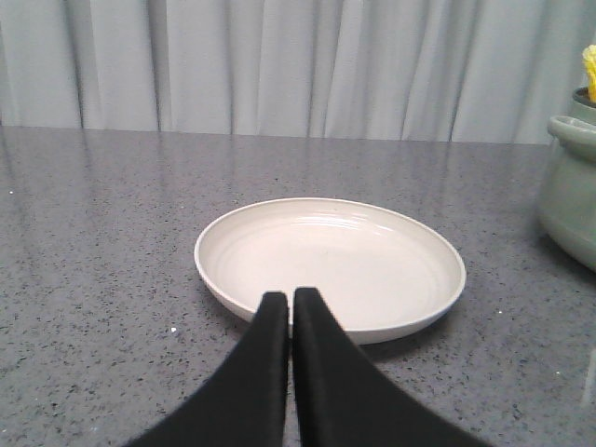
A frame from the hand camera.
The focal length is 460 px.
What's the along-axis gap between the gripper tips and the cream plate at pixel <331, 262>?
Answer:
For the fingertips to be even with the cream plate at pixel <331, 262>, the arm must advance 23.2 cm.
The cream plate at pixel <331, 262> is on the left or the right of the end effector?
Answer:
Aligning the TCP with the cream plate at pixel <331, 262> requires a shift to the right.
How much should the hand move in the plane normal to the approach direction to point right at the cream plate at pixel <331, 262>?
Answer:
Aligning the claw with the cream plate at pixel <331, 262> in the tool frame takes 3.9 cm right and 11.1 cm down.
